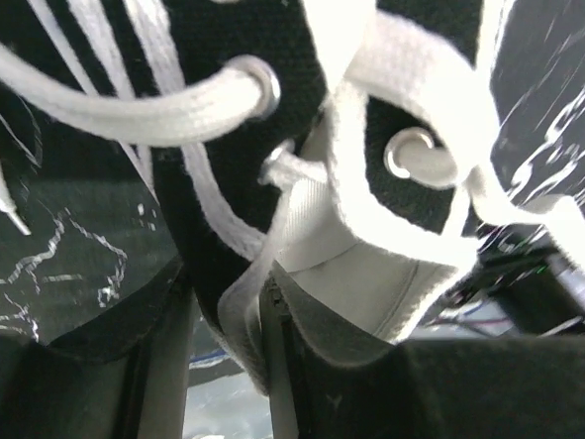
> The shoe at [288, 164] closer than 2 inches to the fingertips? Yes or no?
No
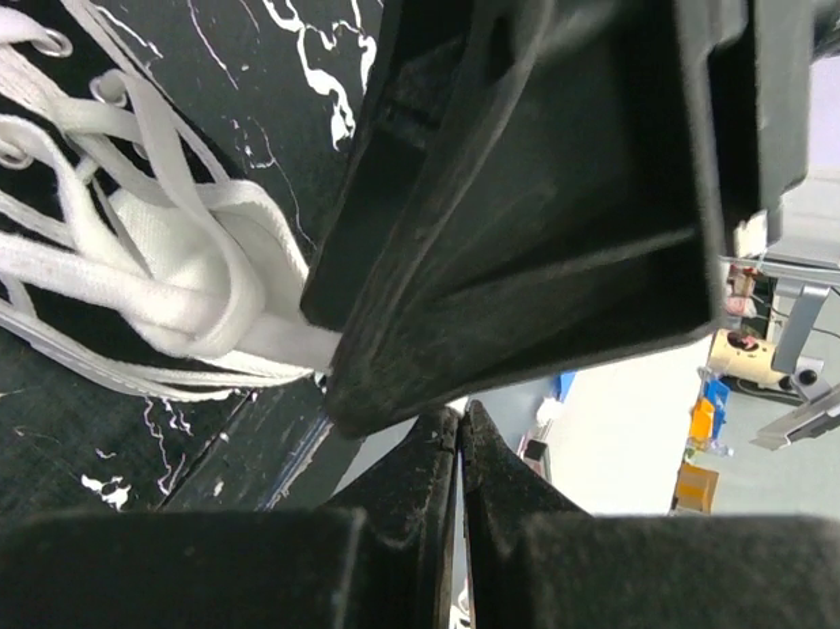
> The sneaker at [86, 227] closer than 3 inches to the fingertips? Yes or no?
No
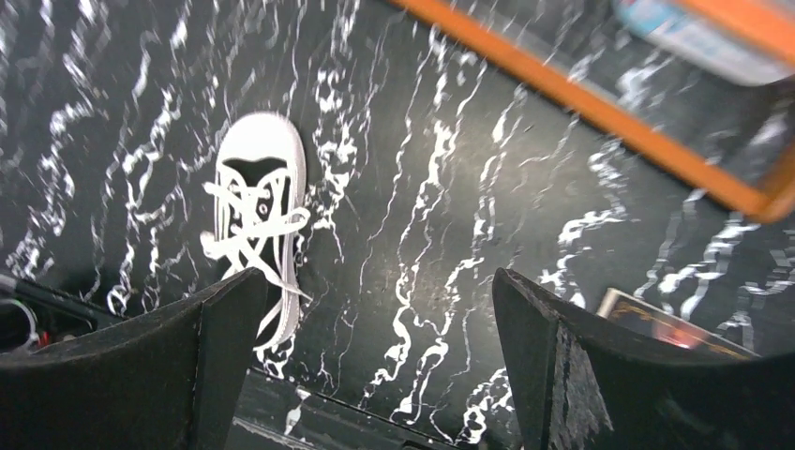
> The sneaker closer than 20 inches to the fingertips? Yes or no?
Yes
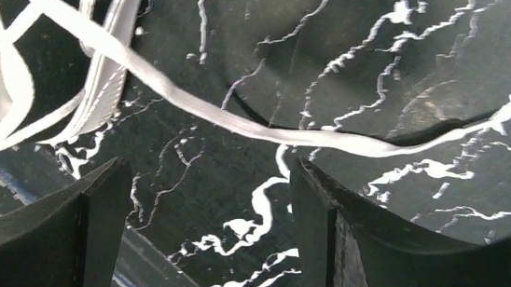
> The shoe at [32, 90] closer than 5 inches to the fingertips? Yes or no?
Yes
